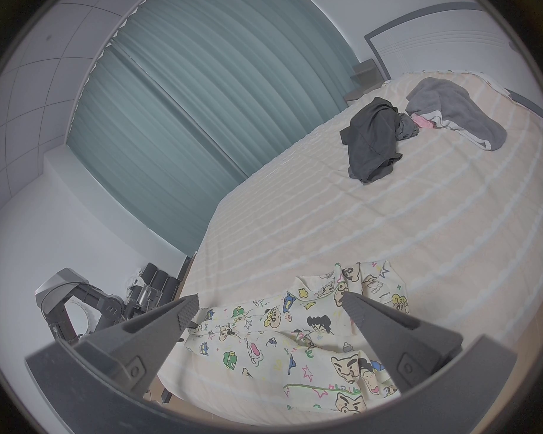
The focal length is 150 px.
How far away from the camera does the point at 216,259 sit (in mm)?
696

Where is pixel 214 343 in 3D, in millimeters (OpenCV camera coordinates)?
(-150, 336, 317)

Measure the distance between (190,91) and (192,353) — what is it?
1853mm

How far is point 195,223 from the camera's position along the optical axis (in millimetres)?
1995

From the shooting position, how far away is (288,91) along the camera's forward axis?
1169 millimetres

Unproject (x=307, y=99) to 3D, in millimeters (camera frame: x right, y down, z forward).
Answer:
(345, -1112, 1221)

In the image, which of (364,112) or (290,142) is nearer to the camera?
(364,112)

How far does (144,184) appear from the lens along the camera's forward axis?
5.091 ft

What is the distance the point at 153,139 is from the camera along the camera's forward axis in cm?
128.7

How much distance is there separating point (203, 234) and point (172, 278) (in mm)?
808

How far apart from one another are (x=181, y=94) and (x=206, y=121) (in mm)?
385

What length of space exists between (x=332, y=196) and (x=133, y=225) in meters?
2.49

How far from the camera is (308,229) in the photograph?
442 mm

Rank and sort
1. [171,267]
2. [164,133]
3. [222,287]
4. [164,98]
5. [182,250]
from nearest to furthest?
[222,287] → [164,98] → [164,133] → [171,267] → [182,250]

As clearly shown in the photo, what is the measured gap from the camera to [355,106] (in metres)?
0.90

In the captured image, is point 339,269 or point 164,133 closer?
point 339,269

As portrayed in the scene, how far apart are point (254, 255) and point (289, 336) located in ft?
1.03

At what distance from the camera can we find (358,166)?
41.7cm

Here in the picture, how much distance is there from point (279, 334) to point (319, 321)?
9.8 centimetres

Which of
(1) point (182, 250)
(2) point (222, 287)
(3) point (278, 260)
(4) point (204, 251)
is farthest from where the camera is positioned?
(1) point (182, 250)

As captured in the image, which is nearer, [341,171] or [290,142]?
[341,171]

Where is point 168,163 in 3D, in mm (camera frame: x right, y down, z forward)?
(-1166, -615, 1469)

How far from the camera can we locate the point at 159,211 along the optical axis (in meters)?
1.79
